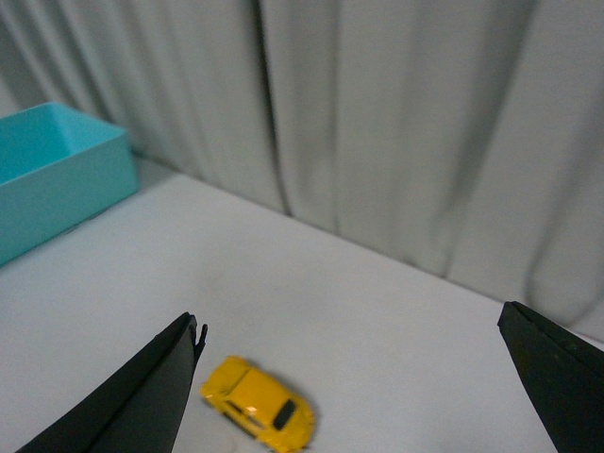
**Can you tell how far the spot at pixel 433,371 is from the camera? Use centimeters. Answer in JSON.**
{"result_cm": 35.5}

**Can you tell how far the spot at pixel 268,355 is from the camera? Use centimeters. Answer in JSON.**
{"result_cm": 37.6}

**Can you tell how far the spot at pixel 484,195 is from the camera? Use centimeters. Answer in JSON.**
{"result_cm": 31.5}

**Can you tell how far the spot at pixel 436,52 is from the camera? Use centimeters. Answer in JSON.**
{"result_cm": 27.6}

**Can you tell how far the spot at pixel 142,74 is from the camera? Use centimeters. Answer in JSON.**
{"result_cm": 53.4}

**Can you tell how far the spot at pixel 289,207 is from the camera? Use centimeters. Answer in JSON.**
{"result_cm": 53.5}

